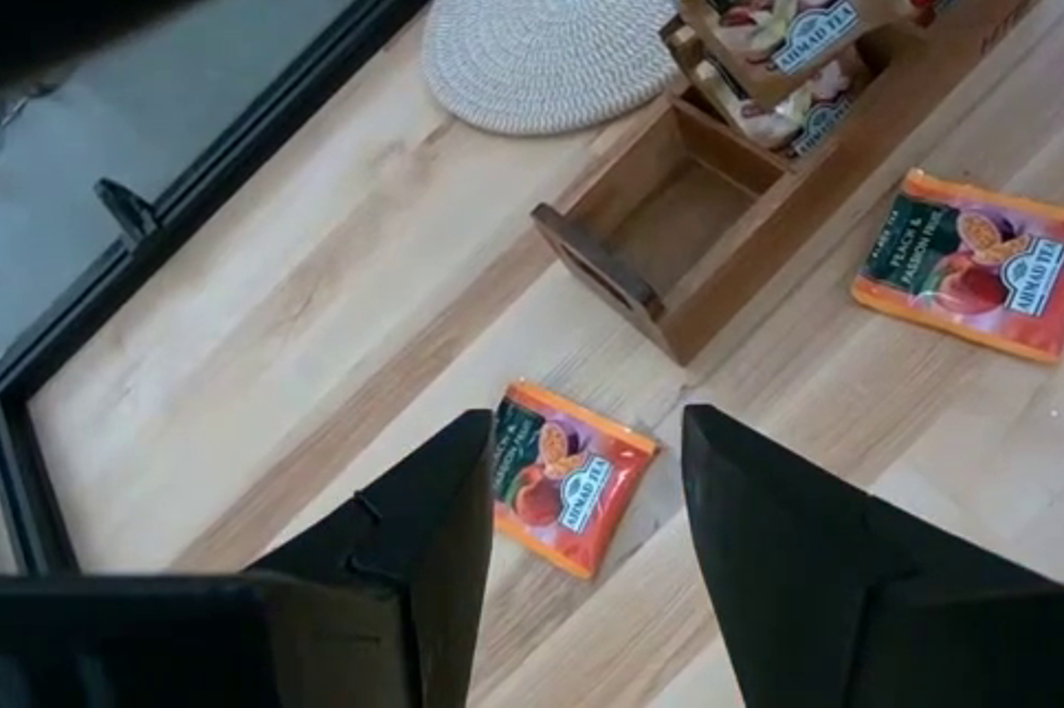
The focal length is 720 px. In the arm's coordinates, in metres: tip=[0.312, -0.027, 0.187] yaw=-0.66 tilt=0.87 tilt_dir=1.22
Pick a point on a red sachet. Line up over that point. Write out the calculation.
Red sachet: at (568, 476)
Where the gripper would land: (734, 582)
Error right in the picture ≈ -0.063 m
Error up in the picture ≈ 0.046 m
Picture right, in the arm's axes = (cos(yaw), sin(yaw)) = (cos(-0.66), sin(-0.66)) = (0.790, -0.613)
Picture up, in the arm's axes = (-sin(yaw), cos(yaw)) = (0.613, 0.790)
Move = error right × picture right + error up × picture up = -0.063 × (0.790, -0.613) + 0.046 × (0.613, 0.790) = (-0.022, 0.075) m
Target = tip + move = (0.312, -0.027) + (-0.022, 0.075) = (0.290, 0.048) m
Length of the move = √((-0.022)² + 0.075²) = 0.078 m
Lined up already (within 0.02 m)? 0.078 ≥ 0.02, so no
